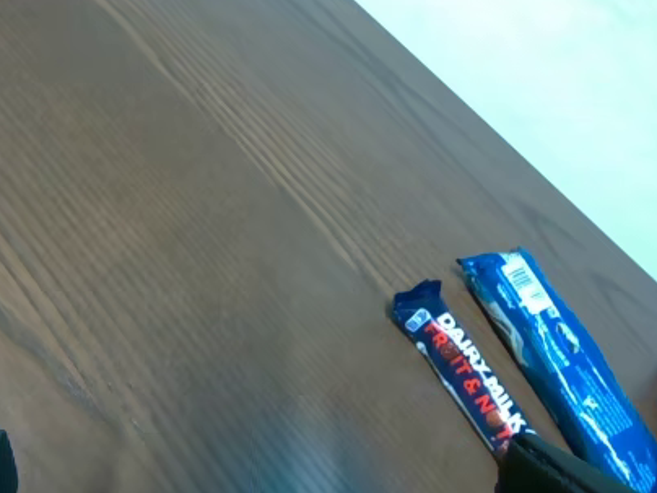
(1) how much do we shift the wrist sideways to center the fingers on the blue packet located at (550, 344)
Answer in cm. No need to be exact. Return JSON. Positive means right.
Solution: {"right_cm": 19}
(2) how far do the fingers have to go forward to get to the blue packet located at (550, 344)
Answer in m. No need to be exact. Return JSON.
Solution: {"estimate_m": 0.21}
